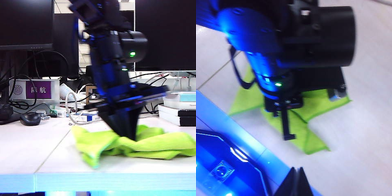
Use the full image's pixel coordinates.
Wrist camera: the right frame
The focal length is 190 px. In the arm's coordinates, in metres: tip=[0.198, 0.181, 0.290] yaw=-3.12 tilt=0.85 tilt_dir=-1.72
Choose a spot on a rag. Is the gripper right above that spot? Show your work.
Rag: pixel (313, 141)
Where the gripper would land: (282, 155)
Error right in the image ≈ 0.057 m
Error up in the image ≈ 0.027 m
Image right, in the arm's axes = (cos(yaw), sin(yaw)) = (cos(-3.12), sin(-3.12)) = (-1.000, -0.022)
Image up, in the arm's axes = (-sin(yaw), cos(yaw)) = (0.022, -1.000)
Move = error right × image right + error up × image up = 0.057 × (-1.000, -0.022) + 0.027 × (0.022, -1.000) = (-0.056, -0.028) m
New position = tip + move = (0.198, 0.181) + (-0.056, -0.028) = (0.142, 0.153) m
Distance to move = √((-0.056)² + (-0.028)²) = 0.063 m
Lined up (within 0.02 m)? 0.063 ≥ 0.02, so no
